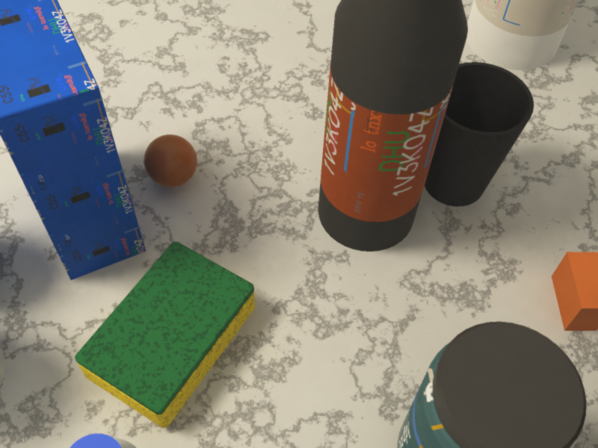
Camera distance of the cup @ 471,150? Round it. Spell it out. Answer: Forty-nine centimetres.
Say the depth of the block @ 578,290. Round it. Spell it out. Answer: Forty-eight centimetres.
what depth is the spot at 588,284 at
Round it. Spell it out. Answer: Forty-eight centimetres.
